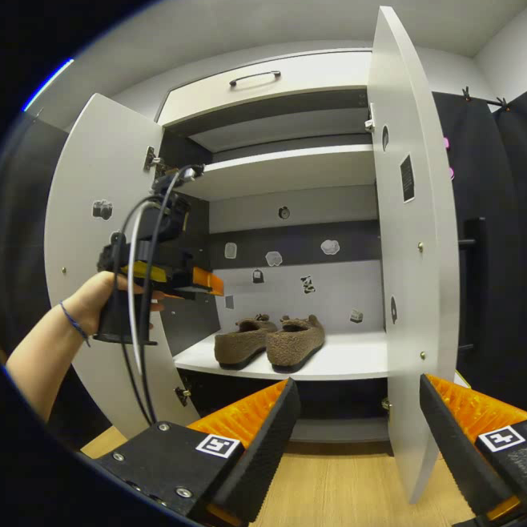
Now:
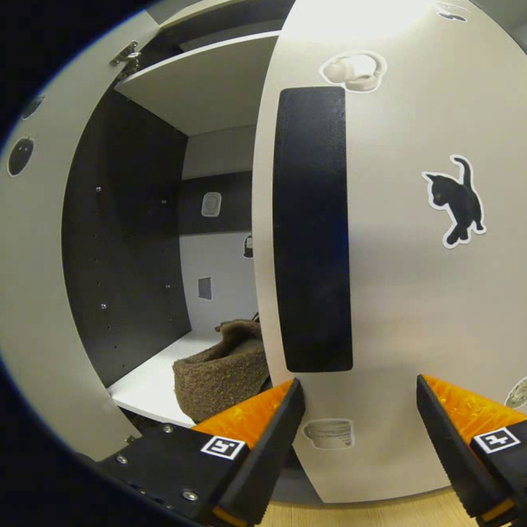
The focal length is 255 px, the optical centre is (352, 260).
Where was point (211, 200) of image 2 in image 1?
[230, 248]
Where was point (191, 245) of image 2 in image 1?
[219, 275]
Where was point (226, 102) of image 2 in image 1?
[230, 182]
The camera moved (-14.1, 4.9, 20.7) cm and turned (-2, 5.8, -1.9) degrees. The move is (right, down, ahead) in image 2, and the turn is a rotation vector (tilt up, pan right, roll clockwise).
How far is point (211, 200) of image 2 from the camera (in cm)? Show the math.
In image 1: (230, 248)
Lens distortion: too large to triangulate
Estimated depth ≈ 46.0 cm
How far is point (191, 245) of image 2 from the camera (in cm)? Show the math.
In image 1: (219, 275)
Lens distortion: too large to triangulate
Estimated depth ≈ 46.2 cm
